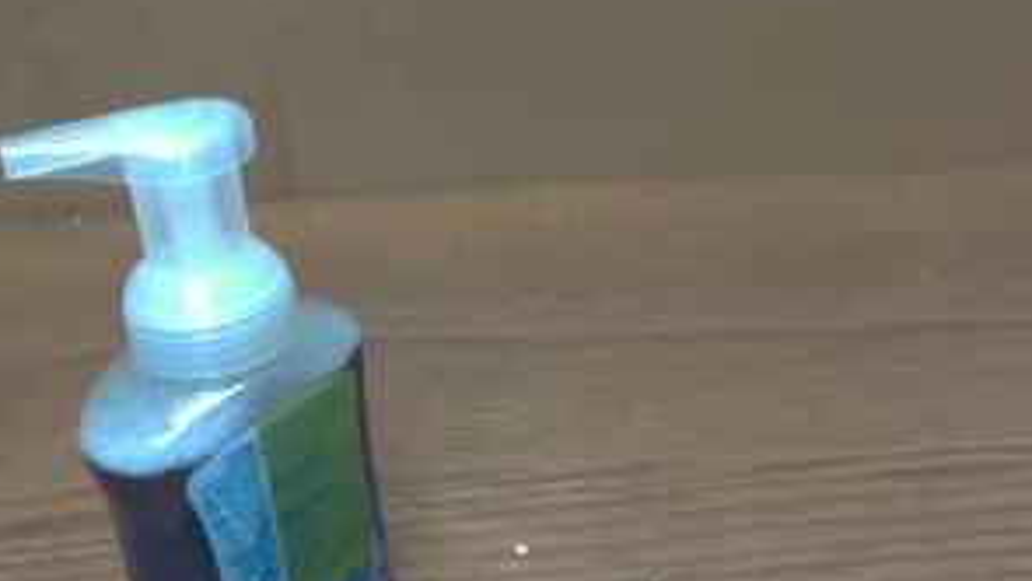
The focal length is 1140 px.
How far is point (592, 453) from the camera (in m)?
0.41
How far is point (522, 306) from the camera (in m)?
0.51
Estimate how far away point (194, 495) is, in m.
0.27
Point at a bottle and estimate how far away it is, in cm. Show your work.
Pixel: (222, 421)
Edges: (81, 447), (361, 369)
Size in pixels = √((361 − 81)² + (447 − 369)²) = 291 px
True size ≈ 7.3 cm
Depth = focal length × true size / size in pixels = 1140 × 7.3 / 291 = 28.6 cm
